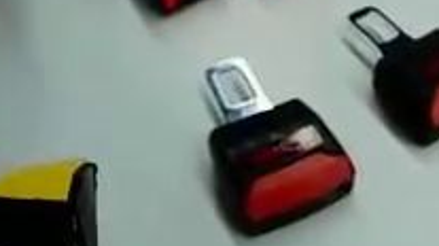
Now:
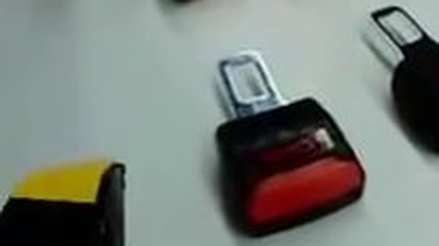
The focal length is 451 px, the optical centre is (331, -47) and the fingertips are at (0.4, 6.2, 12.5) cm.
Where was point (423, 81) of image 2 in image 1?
[402, 77]
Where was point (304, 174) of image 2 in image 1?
[295, 172]
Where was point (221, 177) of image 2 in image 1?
[216, 179]
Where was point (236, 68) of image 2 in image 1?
[222, 76]
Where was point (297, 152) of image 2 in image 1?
[287, 151]
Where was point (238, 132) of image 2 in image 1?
[228, 136]
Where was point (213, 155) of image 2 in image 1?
[206, 159]
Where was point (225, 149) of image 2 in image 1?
[218, 153]
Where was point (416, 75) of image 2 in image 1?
[396, 71]
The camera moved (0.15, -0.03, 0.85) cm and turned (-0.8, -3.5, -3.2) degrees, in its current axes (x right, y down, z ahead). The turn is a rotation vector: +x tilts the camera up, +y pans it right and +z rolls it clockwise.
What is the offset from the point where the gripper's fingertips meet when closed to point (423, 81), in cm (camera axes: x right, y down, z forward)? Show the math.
Match in image 1: (402, 77)
Lens distortion: small
Without the rotation = (402, 77) rotated by (0.8, 3.5, 3.2) degrees = (423, 76)
Parallax in y = 76 - 81 = -5 px, too small to triangulate
Depth by eye ≈ 19.1 cm
Right of the camera ≈ 4.1 cm
Down from the camera ≈ 5.6 cm
From the fingertips = (right, down, depth) - fingertips = (4.1, 5.6, 19.1) - (0.4, 6.2, 12.5) = (3.7, -0.6, 6.6) cm
If I closed now, would that point be between the fingertips? no
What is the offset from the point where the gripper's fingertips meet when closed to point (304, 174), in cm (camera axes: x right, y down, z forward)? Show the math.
Match in image 1: (295, 172)
Lens distortion: significant, but it mostly cancels in the depth
Without the rotation = (295, 172) rotated by (0.8, 3.5, 3.2) degrees = (311, 162)
Parallax in y = 162 - 174 = -12 px
Pixels from centre = 162 - (-47) = 209 px
Depth = (focal length * move down - pixels from centre * move ahead) / parallax = (451 * (-0.03) - 209 * 0.85) / (-12) = (-13.53 - 177.65) / (-12) = -191.18 / (-12) = 15.9 cm
Right of the camera ≈ -1.1 cm
Down from the camera ≈ 8.5 cm
From the fingertips = (right, down, depth) - fingertips = (-1.1, 8.5, 15.9) - (0.4, 6.2, 12.5) = (-1.5, 2.3, 3.4) cm
If I closed now, would that point be between the fingertips? no
